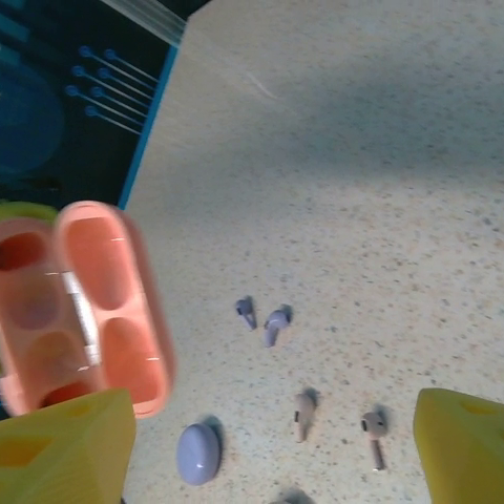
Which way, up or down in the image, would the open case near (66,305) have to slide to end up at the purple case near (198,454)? down
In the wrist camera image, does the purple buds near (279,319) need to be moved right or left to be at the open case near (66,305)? left
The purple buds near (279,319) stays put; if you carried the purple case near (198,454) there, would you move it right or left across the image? right
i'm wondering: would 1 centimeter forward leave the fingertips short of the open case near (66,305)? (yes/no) yes
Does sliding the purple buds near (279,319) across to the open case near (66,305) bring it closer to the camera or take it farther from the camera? closer
